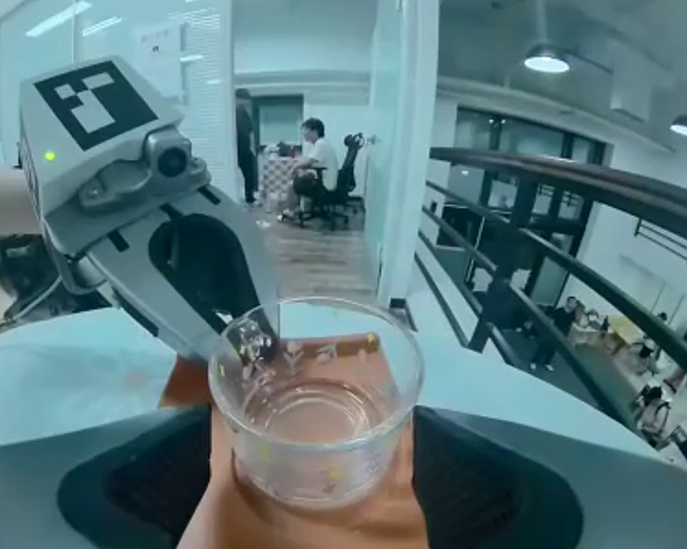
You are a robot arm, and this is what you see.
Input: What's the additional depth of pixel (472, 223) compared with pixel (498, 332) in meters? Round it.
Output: 4.0 m.
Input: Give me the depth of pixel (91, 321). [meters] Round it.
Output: 0.3 m.
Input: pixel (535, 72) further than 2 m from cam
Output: Yes.
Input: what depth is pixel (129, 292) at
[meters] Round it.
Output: 0.1 m.
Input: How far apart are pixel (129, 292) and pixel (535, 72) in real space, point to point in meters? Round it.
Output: 5.1 m.
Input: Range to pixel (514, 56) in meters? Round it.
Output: 3.0 m.
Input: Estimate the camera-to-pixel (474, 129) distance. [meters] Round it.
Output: 4.4 m.
